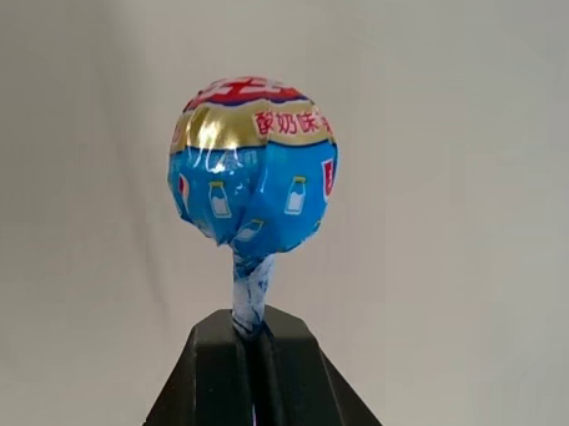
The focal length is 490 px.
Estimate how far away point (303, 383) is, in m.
0.07
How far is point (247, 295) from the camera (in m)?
0.08
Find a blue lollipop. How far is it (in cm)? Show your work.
Position in the image: (252, 173)
Endpoints: (171, 157), (310, 236)
Size in pixels = √((310 - 171)² + (236 - 157)²) = 160 px
Real size ≈ 2.6 cm
Distance from the camera = focal length · real size / size in pixels = 490 · 2.6 / 160 = 8.0 cm
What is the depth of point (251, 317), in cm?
8.3
